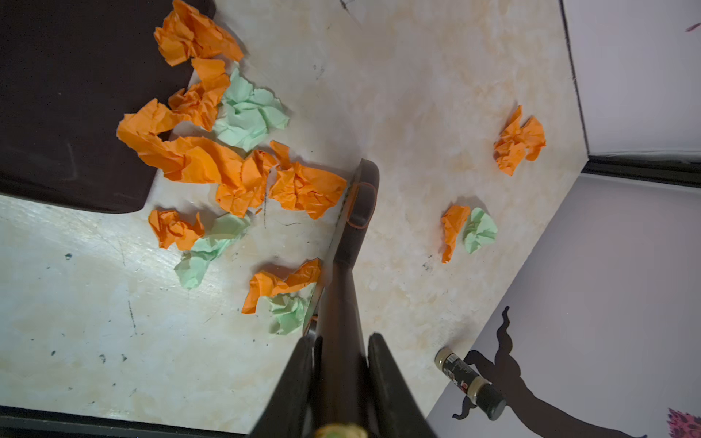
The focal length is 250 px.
**Question:** The surface at x=460, y=217 is it farther from camera than the surface at x=538, y=418? Answer yes or no.
**Answer:** No

**Question:** What's the camera's distance to the surface at x=474, y=250? I need it in metres. Digits only.
**Answer:** 0.383

**Question:** Estimate depth: the surface at x=183, y=368. I need it in metres. Digits only.
**Answer:** 0.243

